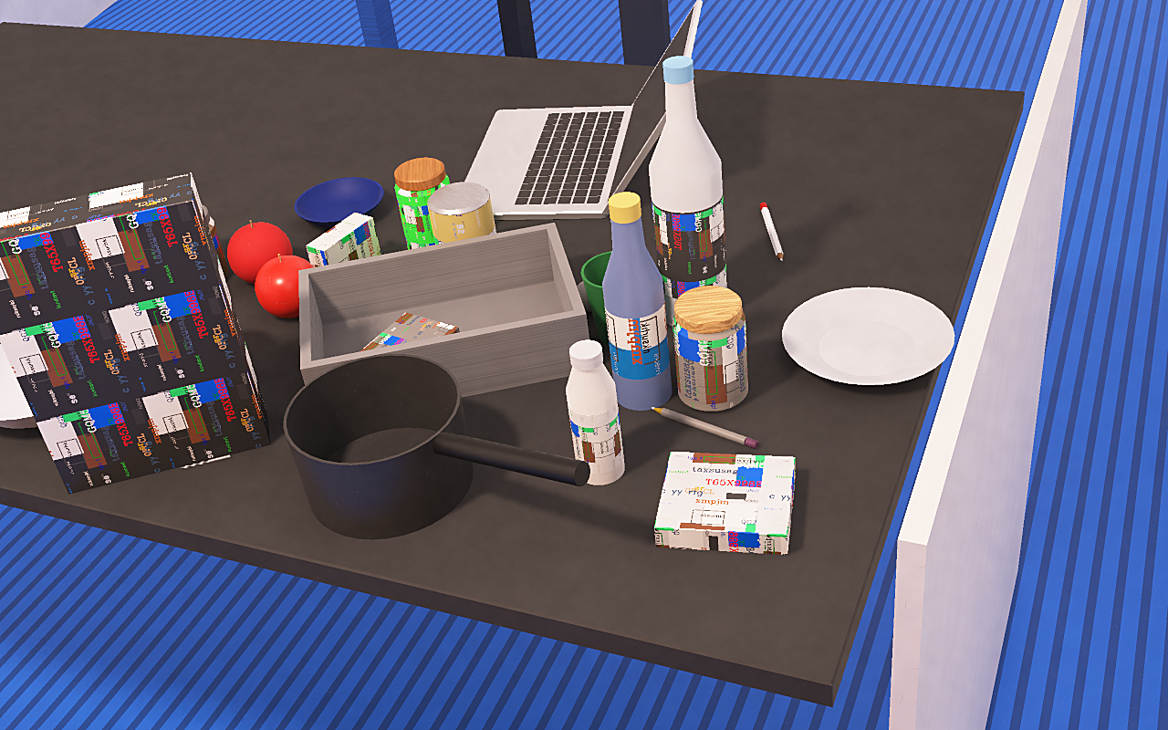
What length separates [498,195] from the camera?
1742mm

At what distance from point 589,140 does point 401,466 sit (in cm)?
77.4

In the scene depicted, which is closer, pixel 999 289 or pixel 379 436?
pixel 999 289

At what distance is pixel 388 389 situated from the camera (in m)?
1.348

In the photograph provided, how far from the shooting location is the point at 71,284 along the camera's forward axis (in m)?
1.225

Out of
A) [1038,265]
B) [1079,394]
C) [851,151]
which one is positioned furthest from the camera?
[1079,394]

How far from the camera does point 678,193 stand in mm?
1368

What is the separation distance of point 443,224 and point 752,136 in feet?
1.693

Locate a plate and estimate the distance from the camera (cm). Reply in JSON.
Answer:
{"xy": [868, 336], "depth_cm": 141.8}

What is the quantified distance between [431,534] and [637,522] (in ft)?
0.639

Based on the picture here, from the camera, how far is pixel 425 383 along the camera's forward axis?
4.367 ft

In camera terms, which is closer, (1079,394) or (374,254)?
(374,254)

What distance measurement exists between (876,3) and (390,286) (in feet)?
11.289

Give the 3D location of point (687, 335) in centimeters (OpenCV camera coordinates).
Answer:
(10.2, -2.9, 129.7)

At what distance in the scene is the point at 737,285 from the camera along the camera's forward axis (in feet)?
5.026

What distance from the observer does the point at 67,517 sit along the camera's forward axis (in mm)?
1360

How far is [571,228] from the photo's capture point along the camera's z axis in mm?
1677

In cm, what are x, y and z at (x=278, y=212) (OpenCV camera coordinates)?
(-41.4, -20.7, 179.6)
